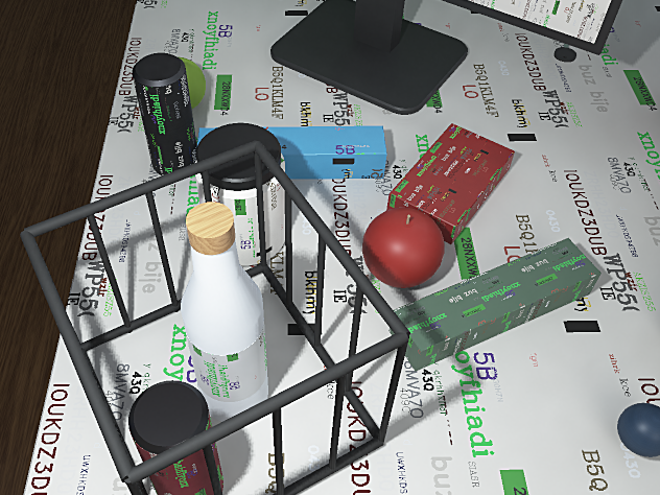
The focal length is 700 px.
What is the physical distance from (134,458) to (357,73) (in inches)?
21.26

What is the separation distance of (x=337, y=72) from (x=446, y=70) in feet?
0.449

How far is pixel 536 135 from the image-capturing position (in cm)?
84.0

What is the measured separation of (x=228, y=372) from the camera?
1.731 feet

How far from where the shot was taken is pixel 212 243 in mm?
431

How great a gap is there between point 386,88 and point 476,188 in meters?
0.204

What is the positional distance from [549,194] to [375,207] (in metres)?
0.192

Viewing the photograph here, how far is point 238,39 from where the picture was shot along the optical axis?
0.941 meters

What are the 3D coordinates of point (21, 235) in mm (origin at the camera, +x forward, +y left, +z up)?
(496, 224, 9)

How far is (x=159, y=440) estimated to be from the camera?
445 mm

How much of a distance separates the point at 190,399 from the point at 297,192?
0.172m

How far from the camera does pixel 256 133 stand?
2.114 feet

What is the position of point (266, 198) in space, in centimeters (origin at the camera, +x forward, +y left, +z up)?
(63.3, 5.7, 4.4)

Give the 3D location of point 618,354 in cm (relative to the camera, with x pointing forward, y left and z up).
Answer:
(65.7, -26.2, -9.7)

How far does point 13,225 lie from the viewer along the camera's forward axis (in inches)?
61.09

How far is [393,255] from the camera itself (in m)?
0.644

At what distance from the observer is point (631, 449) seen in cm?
58.3
